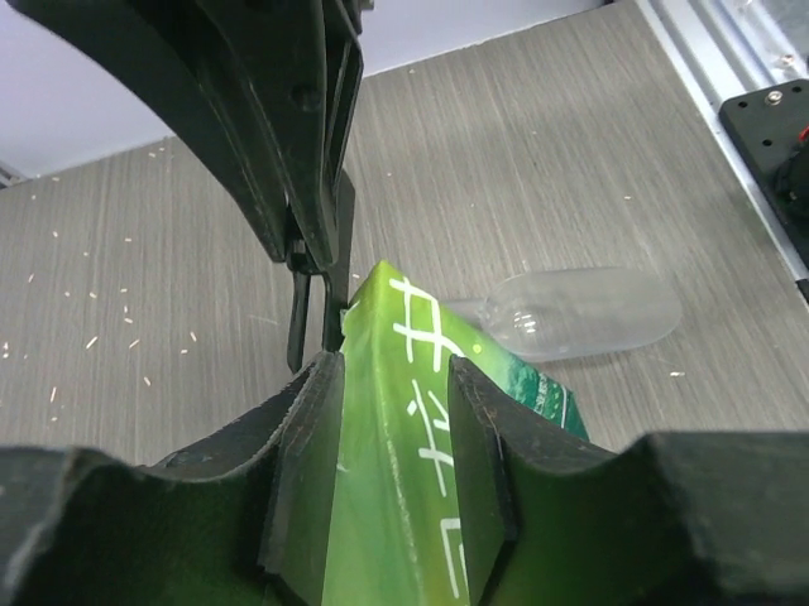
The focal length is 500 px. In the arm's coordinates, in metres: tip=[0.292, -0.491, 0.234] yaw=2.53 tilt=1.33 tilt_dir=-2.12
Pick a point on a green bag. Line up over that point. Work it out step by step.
Green bag: pixel (395, 542)
Spot straight below the gripper: (418, 395)
Offset right in the image ≈ -0.006 m
Offset up in the image ≈ -0.048 m
Image right, in the arm's axes = (cos(yaw), sin(yaw)) = (cos(2.53), sin(2.53)) = (-0.819, 0.574)
Image up, in the arm's axes = (-sin(yaw), cos(yaw)) = (-0.574, -0.819)
Move = offset right × image right + offset up × image up = -0.006 × (-0.819, 0.574) + (-0.048) × (-0.574, -0.819) = (0.032, 0.036) m
Goal = tip + move = (0.292, -0.491) + (0.032, 0.036) = (0.324, -0.455) m
Length of the move = √(0.032² + 0.036²) = 0.048 m
Lined up to begin with (within 0.02 m)? 0.048 ≥ 0.02, so no
